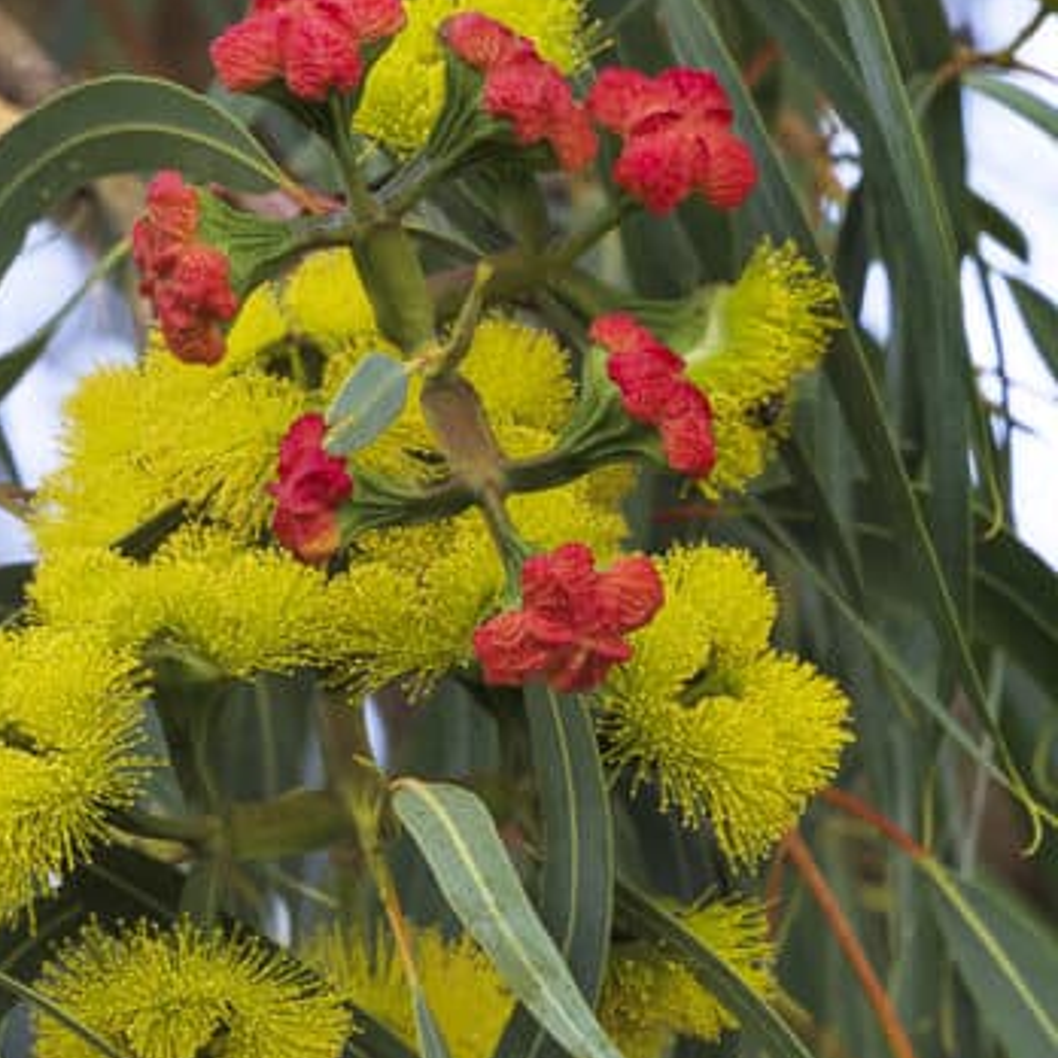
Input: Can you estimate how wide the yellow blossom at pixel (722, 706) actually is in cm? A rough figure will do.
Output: 4 centimeters
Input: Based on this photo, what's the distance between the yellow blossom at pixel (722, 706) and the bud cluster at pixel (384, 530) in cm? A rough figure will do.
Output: 5 centimeters
